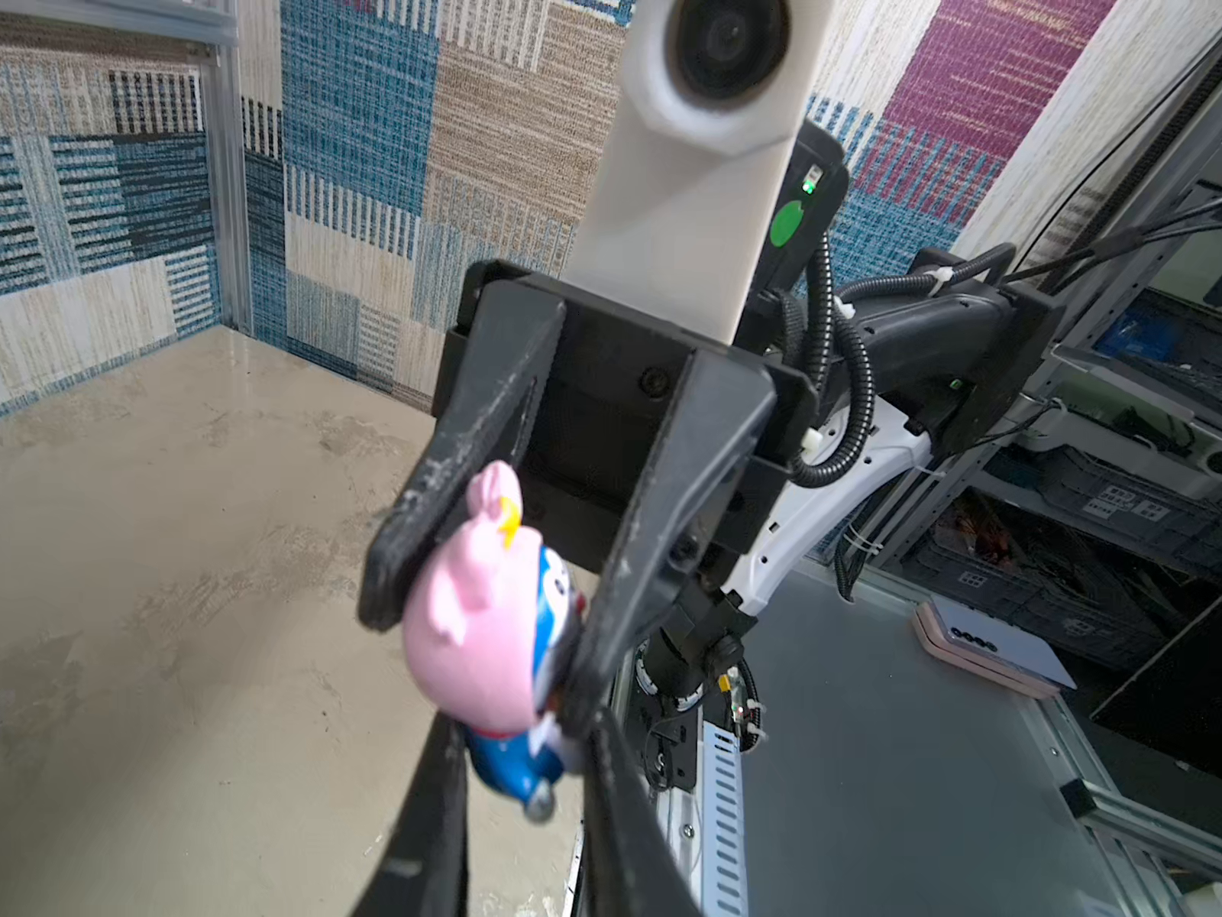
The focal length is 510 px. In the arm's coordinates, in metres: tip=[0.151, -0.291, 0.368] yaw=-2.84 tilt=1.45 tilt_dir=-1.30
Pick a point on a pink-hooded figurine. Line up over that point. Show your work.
Pink-hooded figurine: at (494, 606)
Spot straight below the gripper: (540, 739)
Gap right in the image ≈ -0.015 m
Gap up in the image ≈ -0.001 m
Image right, in the arm's axes = (cos(yaw), sin(yaw)) = (cos(-2.84), sin(-2.84)) = (-0.955, -0.297)
Image up, in the arm's axes = (-sin(yaw), cos(yaw)) = (0.297, -0.955)
Move = gap right × image right + gap up × image up = -0.015 × (-0.955, -0.297) + (-0.001) × (0.297, -0.955) = (0.014, 0.005) m
New position = tip + move = (0.151, -0.291) + (0.014, 0.005) = (0.165, -0.286) m
Length of the move = √(0.014² + 0.005²) = 0.015 m
Lined up to begin with (within 0.02 m)? 0.015 < 0.02, so yes
